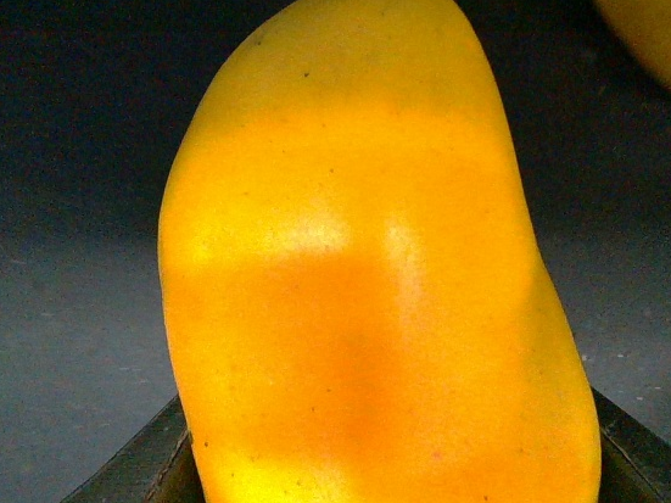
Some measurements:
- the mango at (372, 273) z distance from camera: 6.1 centimetres
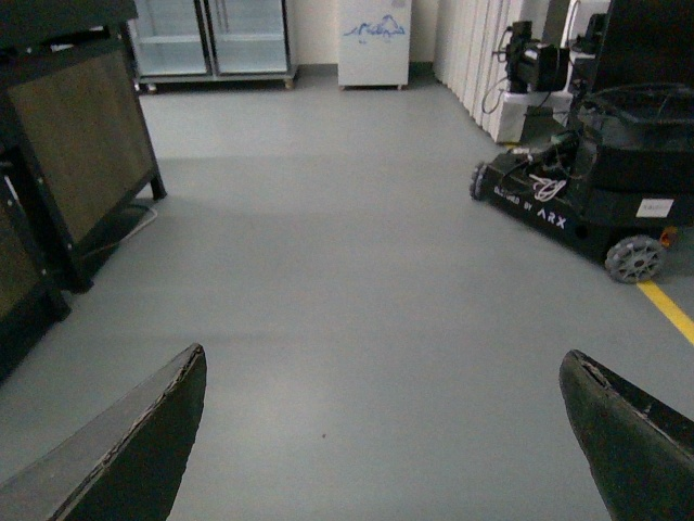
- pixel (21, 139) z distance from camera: 101.0 centimetres
